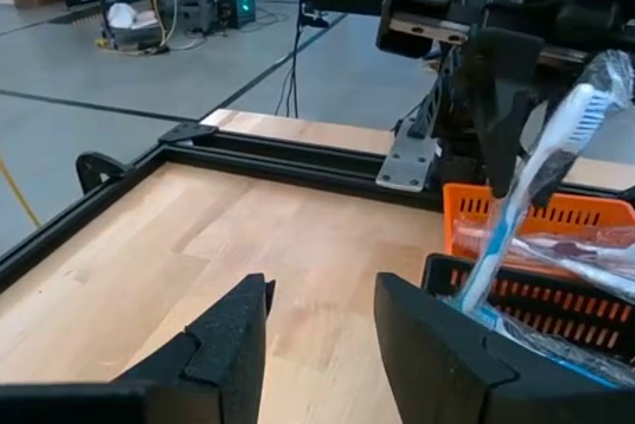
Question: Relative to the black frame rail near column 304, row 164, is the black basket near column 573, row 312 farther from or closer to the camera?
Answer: closer

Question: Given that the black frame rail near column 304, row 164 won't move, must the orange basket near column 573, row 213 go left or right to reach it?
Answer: left

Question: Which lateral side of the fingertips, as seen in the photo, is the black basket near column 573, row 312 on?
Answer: right

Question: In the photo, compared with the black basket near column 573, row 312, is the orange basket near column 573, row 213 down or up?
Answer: up

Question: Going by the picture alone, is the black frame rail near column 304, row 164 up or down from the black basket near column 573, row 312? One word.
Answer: up

